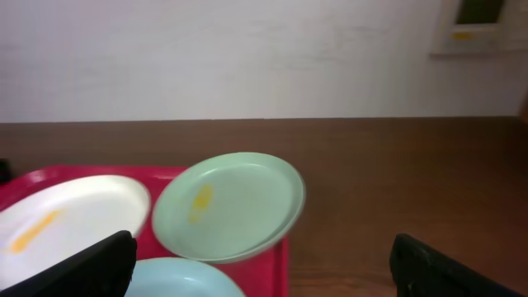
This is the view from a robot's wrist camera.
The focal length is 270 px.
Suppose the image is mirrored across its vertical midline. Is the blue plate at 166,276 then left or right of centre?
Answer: right
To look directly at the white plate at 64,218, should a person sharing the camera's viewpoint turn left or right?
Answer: left
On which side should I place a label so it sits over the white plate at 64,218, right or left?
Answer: left
